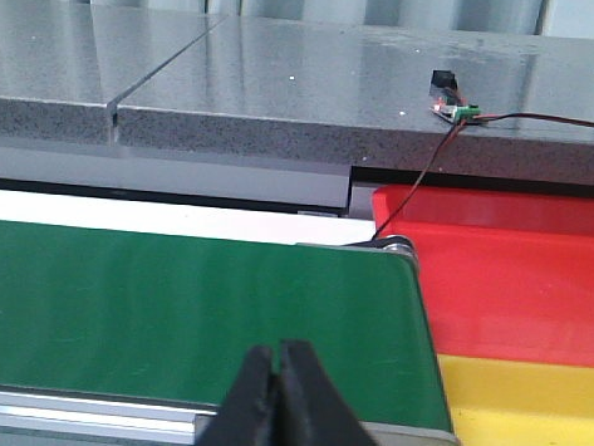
In this photo, of the point at (372,142) and the point at (303,435), the one closer to the camera is the point at (303,435).
Out of the point at (476,289) and the point at (137,426), the one further from the camera is the point at (476,289).
The 3D distance between the point at (338,402) and the point at (378,425) comes to 7.2 inches.
Along the camera's viewing axis, the point at (338,402) is 3.6 inches out.
Of the point at (526,375) and the point at (378,425), the more remote from the camera is the point at (526,375).
The 3D distance between the point at (372,142) and the point at (303,435) comes to 19.4 inches.
